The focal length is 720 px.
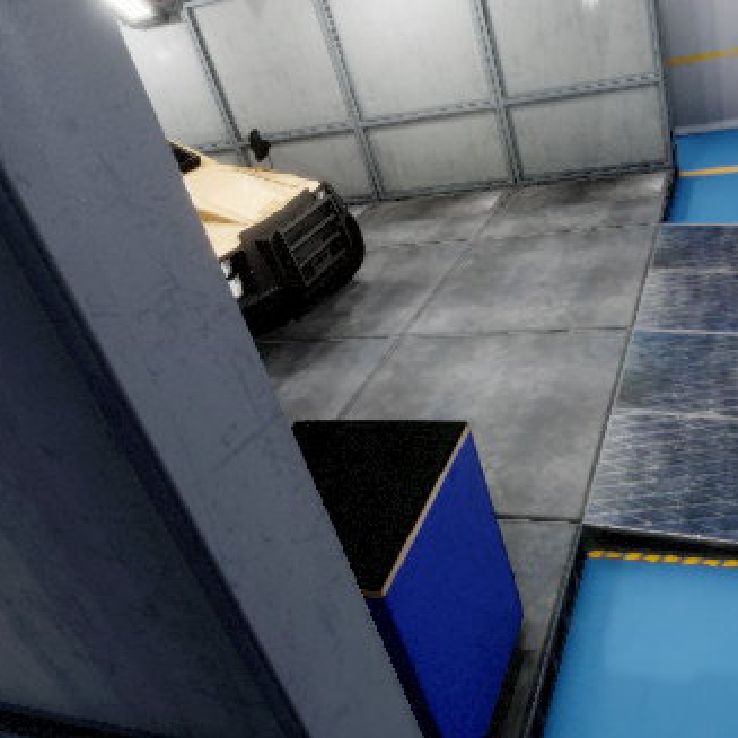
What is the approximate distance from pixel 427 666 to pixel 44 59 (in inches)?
82.3

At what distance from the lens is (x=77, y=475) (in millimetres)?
1640

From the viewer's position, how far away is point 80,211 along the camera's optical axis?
1.26 meters

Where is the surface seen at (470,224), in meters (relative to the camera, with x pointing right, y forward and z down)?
(1.20, 8.14, -1.69)

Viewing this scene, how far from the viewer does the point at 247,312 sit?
5778 millimetres

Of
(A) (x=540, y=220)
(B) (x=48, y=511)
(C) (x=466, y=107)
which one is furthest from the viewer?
(C) (x=466, y=107)

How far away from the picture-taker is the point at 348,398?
18.7 feet

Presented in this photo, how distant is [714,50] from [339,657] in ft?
31.2

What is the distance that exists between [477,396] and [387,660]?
3211 mm

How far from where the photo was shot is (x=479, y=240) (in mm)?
7646

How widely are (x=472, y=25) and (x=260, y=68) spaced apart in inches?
121

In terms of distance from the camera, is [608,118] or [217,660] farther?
[608,118]

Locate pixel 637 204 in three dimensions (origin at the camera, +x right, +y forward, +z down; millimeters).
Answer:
(2883, 7216, -1772)

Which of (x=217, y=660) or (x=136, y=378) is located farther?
(x=217, y=660)

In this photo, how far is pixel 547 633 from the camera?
11.1ft

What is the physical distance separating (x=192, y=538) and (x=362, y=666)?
2.41 ft

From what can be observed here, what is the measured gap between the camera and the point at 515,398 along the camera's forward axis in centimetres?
498

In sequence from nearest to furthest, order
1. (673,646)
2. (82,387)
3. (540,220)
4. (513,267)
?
(82,387)
(673,646)
(513,267)
(540,220)

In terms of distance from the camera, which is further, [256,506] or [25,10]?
[256,506]

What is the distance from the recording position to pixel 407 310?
6.70m

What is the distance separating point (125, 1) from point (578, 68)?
19.2ft

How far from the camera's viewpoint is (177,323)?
144 centimetres

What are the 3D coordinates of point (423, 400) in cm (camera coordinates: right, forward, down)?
(43, 534, 21)
